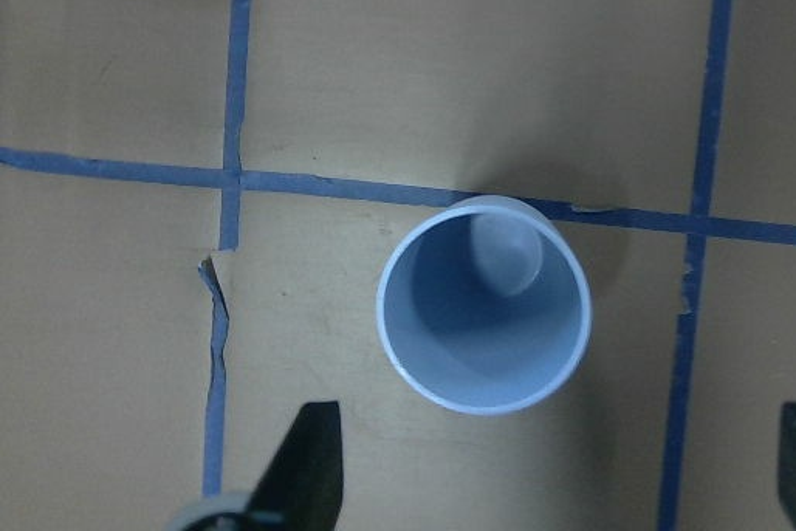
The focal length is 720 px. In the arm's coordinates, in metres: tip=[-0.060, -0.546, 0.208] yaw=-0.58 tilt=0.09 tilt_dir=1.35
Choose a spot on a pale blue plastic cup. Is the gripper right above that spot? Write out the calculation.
Pale blue plastic cup: pixel (483, 287)
Going straight down, the gripper lands at: (540, 262)
Offset right in the picture ≈ -0.030 m
Offset up in the picture ≈ -0.013 m
Picture right, in the arm's axes = (cos(yaw), sin(yaw)) = (cos(-0.58), sin(-0.58)) = (0.836, -0.548)
Picture up, in the arm's axes = (-sin(yaw), cos(yaw)) = (0.548, 0.836)
Move = offset right · picture right + offset up · picture up = -0.030 · (0.836, -0.548) + (-0.013) · (0.548, 0.836) = (-0.032, 0.006) m
New position = tip + move = (-0.060, -0.546) + (-0.032, 0.006) = (-0.092, -0.540) m
Distance to move = √((-0.032)² + 0.006²) = 0.033 m
Lined up (within 0.02 m)? 0.033 ≥ 0.02, so no
